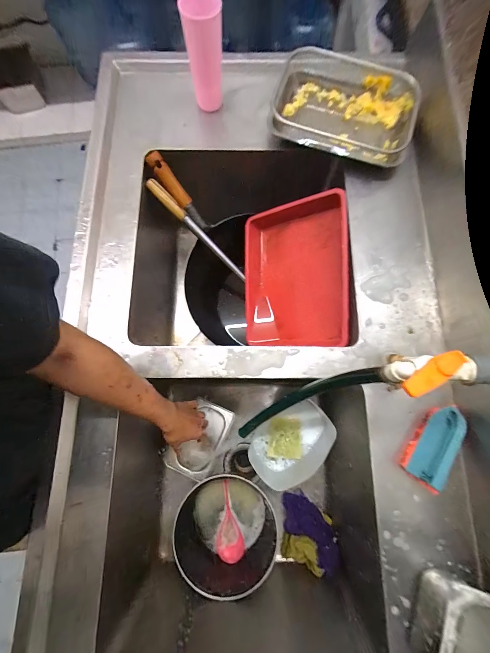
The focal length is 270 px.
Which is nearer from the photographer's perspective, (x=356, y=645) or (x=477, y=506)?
(x=356, y=645)

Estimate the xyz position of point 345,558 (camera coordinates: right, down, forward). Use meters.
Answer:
(0.227, 0.526, 0.610)

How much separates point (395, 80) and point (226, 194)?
42.8 cm

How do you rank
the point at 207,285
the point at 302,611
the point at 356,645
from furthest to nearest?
the point at 207,285
the point at 302,611
the point at 356,645

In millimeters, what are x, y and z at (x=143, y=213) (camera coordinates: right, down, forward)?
(-251, -279, 666)

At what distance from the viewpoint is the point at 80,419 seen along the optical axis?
473 mm

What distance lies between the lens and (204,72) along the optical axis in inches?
22.30

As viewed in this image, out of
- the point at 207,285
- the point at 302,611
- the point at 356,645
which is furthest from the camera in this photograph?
the point at 207,285

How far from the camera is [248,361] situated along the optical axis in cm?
50.6

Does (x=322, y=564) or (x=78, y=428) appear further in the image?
(x=322, y=564)

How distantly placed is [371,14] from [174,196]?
114.6 cm

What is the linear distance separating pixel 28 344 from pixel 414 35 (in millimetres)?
1002

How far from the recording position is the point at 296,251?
26.79 inches

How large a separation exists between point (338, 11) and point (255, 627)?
218.6 cm

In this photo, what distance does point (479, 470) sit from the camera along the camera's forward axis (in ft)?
1.849

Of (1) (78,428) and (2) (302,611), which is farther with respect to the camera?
(2) (302,611)

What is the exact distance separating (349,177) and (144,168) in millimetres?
456

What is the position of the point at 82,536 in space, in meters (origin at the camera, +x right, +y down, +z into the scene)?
(-0.282, 0.364, 0.466)

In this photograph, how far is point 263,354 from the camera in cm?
50.9

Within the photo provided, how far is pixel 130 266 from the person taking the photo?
552 mm

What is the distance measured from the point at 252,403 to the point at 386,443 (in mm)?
392

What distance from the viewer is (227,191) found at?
27.27 inches

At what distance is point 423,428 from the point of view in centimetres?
46.5
